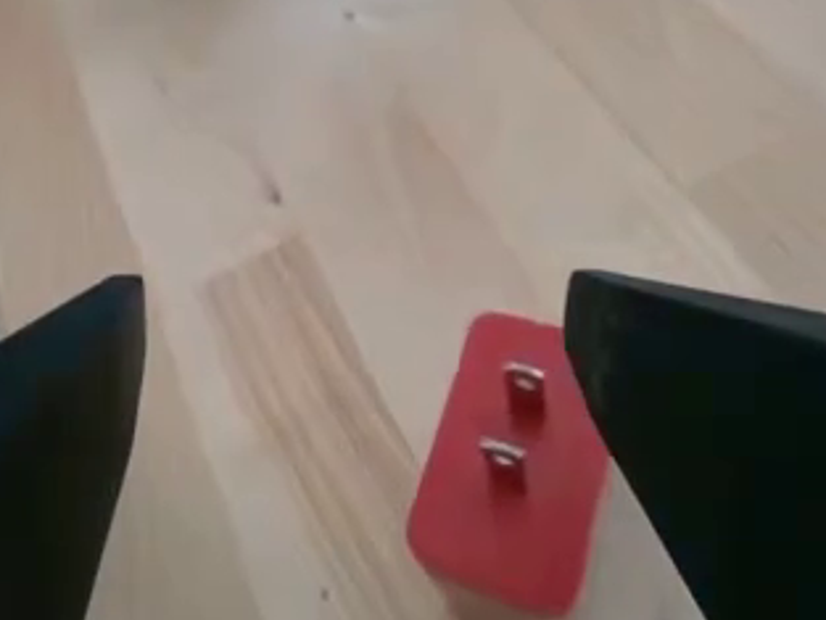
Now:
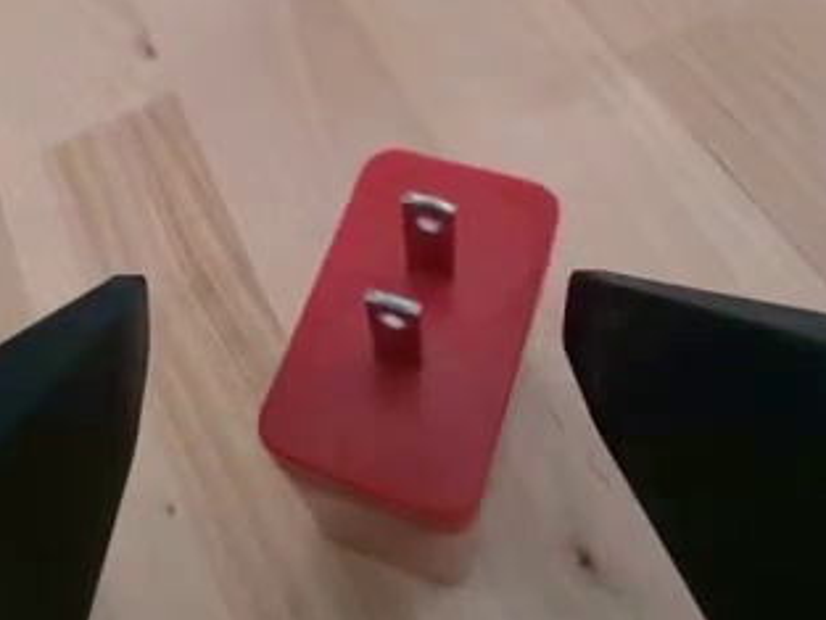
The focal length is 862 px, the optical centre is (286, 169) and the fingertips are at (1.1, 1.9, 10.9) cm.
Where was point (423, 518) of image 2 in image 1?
[532, 606]
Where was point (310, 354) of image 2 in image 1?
[439, 479]
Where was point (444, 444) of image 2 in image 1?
[545, 549]
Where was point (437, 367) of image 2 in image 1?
[538, 493]
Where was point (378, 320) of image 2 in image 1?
[492, 459]
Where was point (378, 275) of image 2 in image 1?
[489, 419]
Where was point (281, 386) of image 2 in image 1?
[418, 504]
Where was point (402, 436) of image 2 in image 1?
[512, 544]
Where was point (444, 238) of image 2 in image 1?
[537, 393]
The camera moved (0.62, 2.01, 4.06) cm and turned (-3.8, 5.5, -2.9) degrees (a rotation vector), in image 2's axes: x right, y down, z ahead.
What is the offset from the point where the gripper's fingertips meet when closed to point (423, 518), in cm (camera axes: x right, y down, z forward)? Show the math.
Match in image 1: (532, 606)
Lens distortion: small, but the parallax is too slight for a reliable depth
Estimated depth ≈ 9.8 cm
Right of the camera = (x - centre x) * depth / focal length = (423 - 286) * 9.8 / 862 = 1.6 cm
Down from the camera = (y - centre y) * depth / focal length = (518 - 169) * 9.8 / 862 = 4.0 cm
From the fingertips = (right, down, depth) - fingertips = (1.6, 4.0, 9.8) - (1.1, 1.9, 10.9) = (0.5, 2.1, -1.1) cm
Between the fingers? maybe
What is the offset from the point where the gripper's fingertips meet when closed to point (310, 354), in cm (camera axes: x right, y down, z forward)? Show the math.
Match in image 1: (439, 479)
Lens distortion: small
With the camera's turn undone = (439, 479) rotated by (3.8, -5.5, 2.9) degrees = (339, 418)
Shift in y = 418 - 354 = 64 px
Pixels from centre = 418 - 169 = 249 px
Depth = (focal length * move down - pixels from centre * move ahead) / shift = (862 * 2.01 - 249 * 4.06) / 64 = (1732.62 - 1010.94) / 64 = 721.68 / 64 = 11.3 cm
Right of the camera = (x - centre x) * depth / focal length = (310 - 286) * 11.3 / 862 = 0.3 cm
Down from the camera = (y - centre y) * depth / focal length = (354 - 169) * 11.3 / 862 = 2.4 cm
From the fingertips = (right, down, depth) - fingertips = (0.3, 2.4, 11.3) - (1.1, 1.9, 10.9) = (-0.8, 0.5, 0.4) cm
Between the fingers? yes
